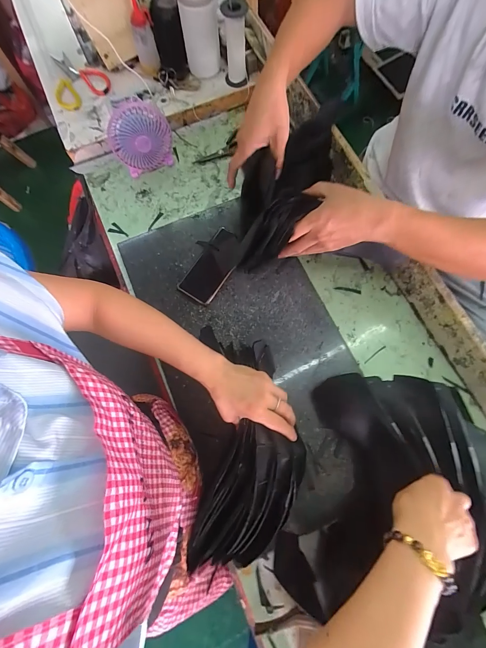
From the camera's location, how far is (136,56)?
725 mm

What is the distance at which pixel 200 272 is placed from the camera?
1.947 feet

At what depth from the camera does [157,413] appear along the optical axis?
46.1 cm

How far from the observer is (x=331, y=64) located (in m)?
1.789

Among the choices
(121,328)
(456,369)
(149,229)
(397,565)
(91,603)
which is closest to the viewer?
(91,603)

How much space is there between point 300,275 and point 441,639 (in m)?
0.521

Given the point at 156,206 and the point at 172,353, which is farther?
the point at 156,206

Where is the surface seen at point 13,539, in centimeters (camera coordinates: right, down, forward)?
(-13.8, 12.9, 17.4)

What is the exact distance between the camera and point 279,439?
0.403m

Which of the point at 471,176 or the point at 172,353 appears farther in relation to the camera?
the point at 471,176

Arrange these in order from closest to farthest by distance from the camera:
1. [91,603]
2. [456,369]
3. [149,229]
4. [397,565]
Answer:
1. [91,603]
2. [397,565]
3. [456,369]
4. [149,229]

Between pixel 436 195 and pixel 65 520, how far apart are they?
857 millimetres

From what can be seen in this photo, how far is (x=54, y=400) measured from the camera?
0.771 ft

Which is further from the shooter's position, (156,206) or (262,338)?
(156,206)

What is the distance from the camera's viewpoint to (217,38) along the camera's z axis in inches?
27.66

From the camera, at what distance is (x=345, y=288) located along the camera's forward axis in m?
0.614

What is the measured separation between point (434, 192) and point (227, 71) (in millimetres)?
597

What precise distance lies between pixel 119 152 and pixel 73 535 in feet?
2.402

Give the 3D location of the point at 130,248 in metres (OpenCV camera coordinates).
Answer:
(-0.239, -0.161, 0.620)

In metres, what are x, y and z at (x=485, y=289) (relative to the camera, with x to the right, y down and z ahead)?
(0.577, -0.081, 0.691)

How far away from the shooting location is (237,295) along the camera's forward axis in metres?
0.585

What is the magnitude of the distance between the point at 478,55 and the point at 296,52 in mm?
301

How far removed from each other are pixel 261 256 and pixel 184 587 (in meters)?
0.457
